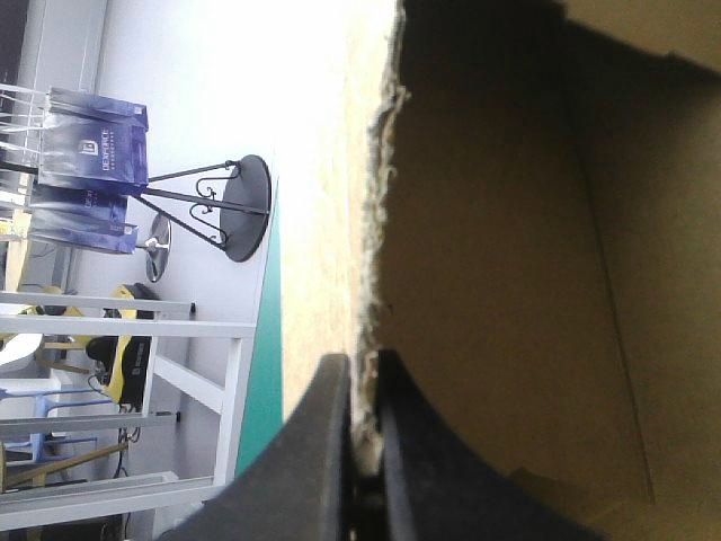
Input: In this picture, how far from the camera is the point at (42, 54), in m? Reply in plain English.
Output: The distance from the camera to the point at (42, 54) is 4.004 m.
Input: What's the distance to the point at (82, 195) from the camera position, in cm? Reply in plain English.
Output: Relative to the camera, the point at (82, 195) sits at a depth of 224.4 cm.
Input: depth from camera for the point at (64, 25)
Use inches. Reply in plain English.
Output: The camera sees the point at (64, 25) at a depth of 160.7 in.
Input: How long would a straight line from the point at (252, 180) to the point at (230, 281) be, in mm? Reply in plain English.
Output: Measured point to point, the point at (252, 180) and the point at (230, 281) are 517 mm apart.
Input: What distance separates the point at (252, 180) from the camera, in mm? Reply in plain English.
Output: The range from the camera to the point at (252, 180) is 2547 mm.
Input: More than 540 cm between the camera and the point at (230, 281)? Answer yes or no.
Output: No.
